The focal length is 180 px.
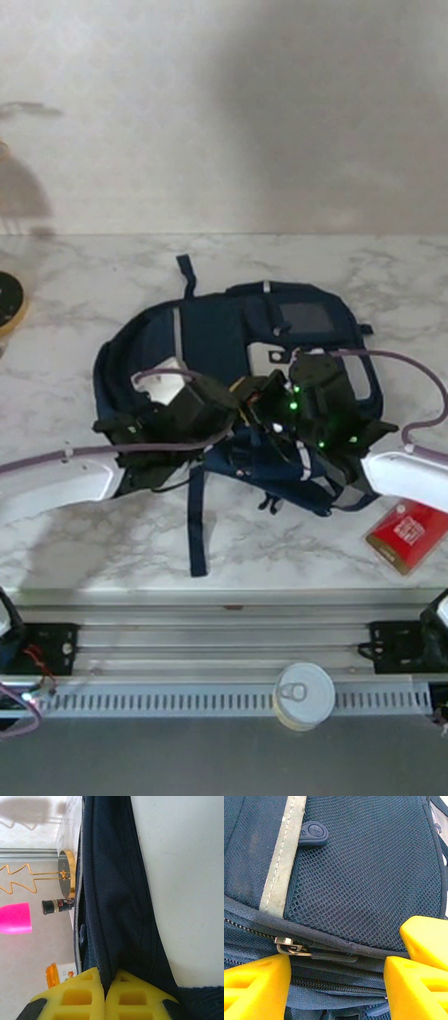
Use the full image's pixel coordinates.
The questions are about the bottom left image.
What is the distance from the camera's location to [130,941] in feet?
0.292

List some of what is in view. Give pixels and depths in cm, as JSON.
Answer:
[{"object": "small dark bottle", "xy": [58, 906], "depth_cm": 50.1}]

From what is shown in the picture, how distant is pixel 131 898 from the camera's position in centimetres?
9.4

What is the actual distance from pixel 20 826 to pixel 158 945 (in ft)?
2.170

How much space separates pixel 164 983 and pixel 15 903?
69.1 cm

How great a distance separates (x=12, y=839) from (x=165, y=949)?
719mm

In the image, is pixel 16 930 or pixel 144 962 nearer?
pixel 144 962

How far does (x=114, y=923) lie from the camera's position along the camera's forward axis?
0.086 meters

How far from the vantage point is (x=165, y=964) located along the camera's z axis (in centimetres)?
8.8

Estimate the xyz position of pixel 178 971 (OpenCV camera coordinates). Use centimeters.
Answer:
(2.9, 2.8, 8.2)

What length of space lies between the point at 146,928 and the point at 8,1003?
2.139 feet

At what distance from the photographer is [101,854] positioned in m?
0.093

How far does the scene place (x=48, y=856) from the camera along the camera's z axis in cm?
74.9

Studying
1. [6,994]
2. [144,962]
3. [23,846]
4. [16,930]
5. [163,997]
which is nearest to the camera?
[163,997]

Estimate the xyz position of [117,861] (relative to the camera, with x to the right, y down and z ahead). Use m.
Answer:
(0.003, -0.024, 0.096)

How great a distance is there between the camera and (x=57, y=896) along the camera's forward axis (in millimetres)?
733

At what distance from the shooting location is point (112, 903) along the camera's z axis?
0.088m

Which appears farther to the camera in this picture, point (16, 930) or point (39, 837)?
point (39, 837)
